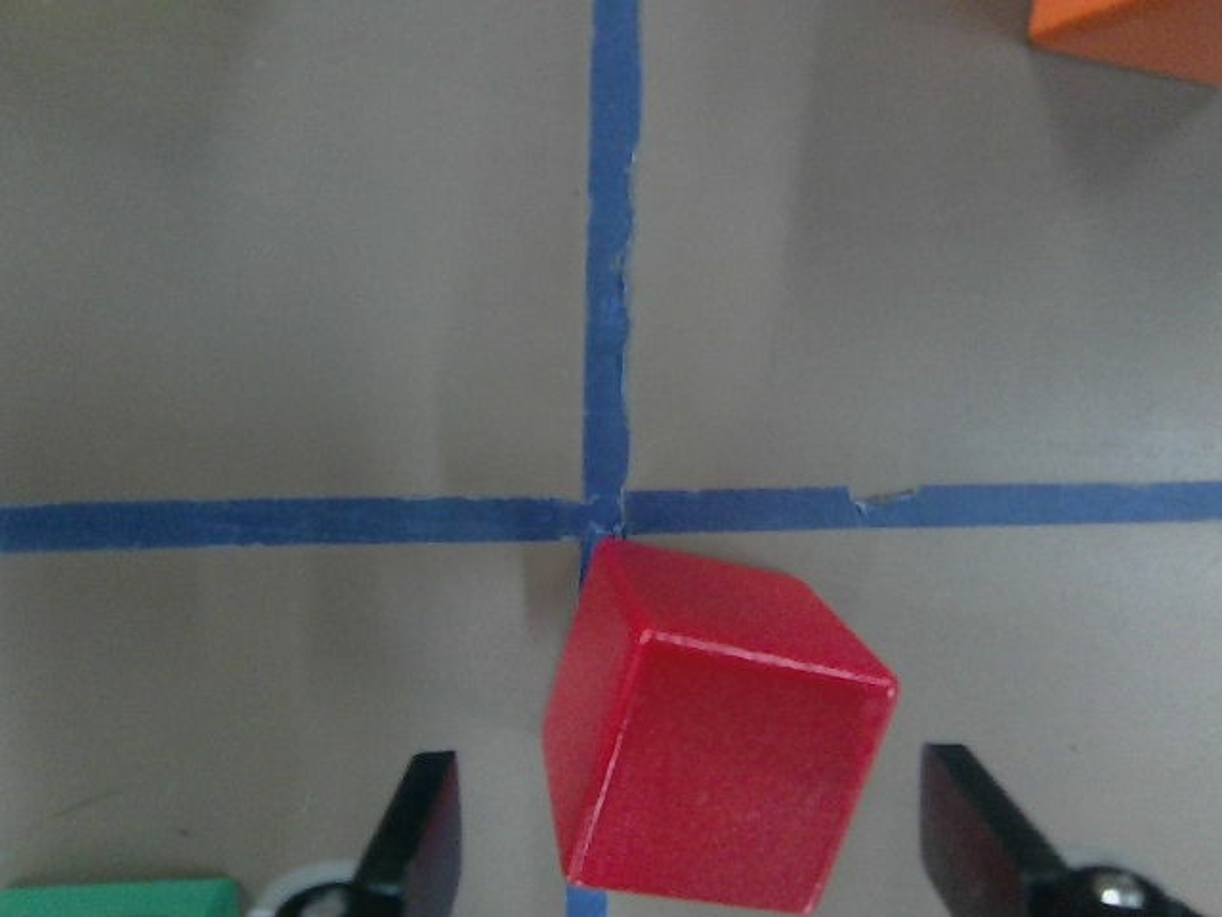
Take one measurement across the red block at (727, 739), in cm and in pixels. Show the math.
True span: about 6.5 cm
Edge pixels: (551, 703), (867, 768)
Span in the image = sqrt((867 - 551)^2 + (768 - 703)^2) = 323 px
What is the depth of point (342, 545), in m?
0.181
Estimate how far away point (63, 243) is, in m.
0.160
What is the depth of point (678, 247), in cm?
17.6
